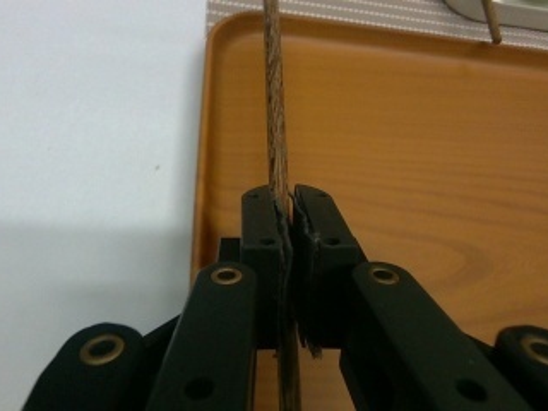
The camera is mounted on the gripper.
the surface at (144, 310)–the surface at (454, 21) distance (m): 0.281
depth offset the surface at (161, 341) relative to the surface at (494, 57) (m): -0.174
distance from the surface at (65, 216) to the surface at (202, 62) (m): 0.109
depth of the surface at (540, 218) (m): 0.179
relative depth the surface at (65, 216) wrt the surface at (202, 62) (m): -0.062
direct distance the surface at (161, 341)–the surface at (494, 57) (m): 0.262
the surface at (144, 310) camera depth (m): 0.123
